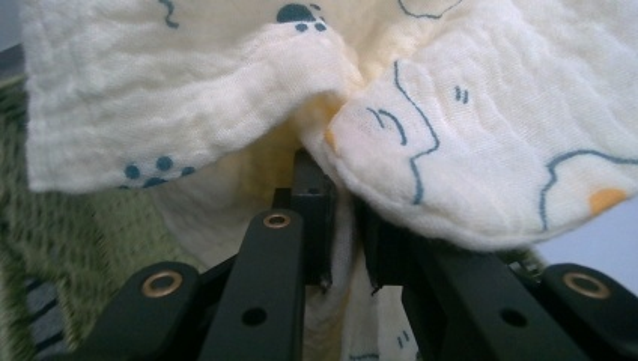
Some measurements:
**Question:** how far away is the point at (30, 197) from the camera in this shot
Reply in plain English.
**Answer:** Somewhere near 233 mm.

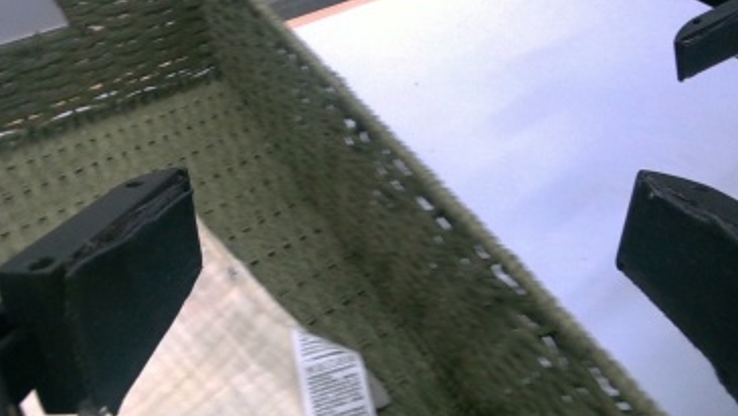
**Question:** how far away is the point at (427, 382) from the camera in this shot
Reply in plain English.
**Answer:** Somewhere near 224 mm.

